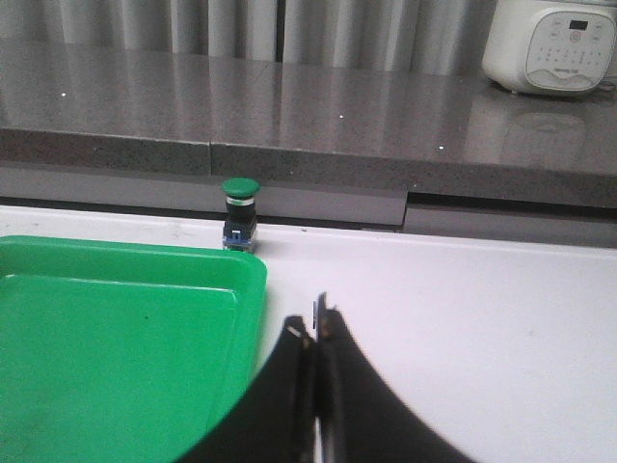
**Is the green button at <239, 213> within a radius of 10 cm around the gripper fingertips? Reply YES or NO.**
NO

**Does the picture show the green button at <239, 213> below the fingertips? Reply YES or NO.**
NO

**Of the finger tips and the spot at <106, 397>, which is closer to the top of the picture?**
the finger tips

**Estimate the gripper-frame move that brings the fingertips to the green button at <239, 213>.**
7.1 cm left, 8.7 cm down, 34.1 cm forward

